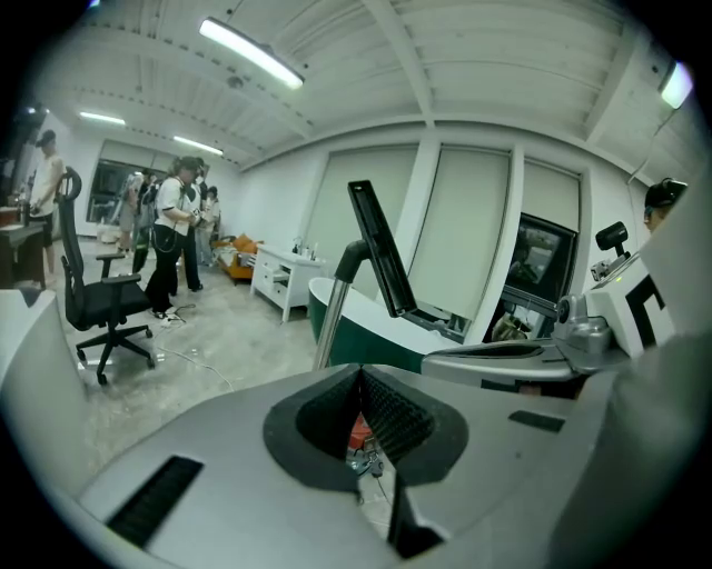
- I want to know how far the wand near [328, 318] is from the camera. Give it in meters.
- approximately 0.33 meters
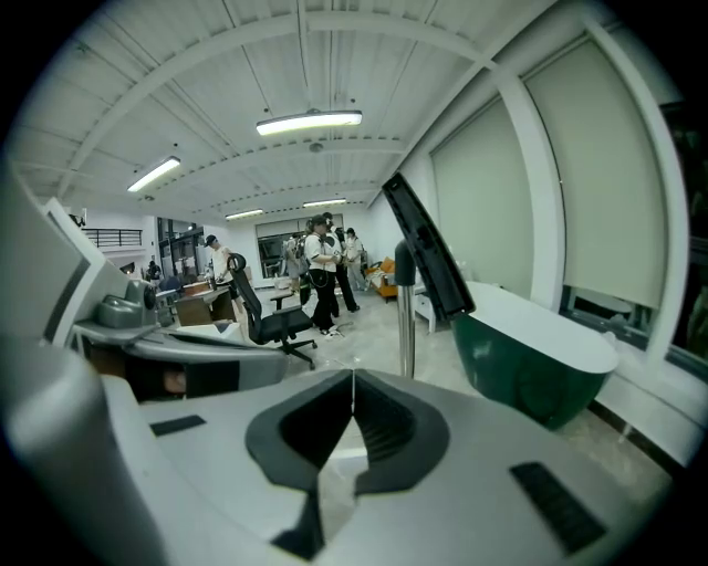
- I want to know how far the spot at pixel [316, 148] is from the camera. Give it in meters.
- approximately 1.84 meters
